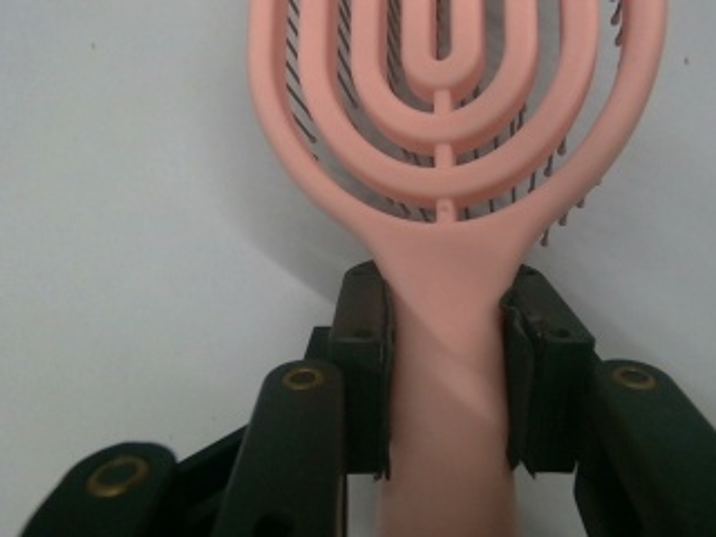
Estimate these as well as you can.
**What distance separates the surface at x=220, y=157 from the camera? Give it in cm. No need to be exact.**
13cm.

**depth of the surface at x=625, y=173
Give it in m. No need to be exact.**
0.12m.

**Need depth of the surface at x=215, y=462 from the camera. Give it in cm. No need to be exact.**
6cm.

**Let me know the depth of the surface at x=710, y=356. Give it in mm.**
109mm.

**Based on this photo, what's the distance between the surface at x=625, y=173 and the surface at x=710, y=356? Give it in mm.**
49mm.

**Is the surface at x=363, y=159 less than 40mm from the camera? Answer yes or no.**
No.

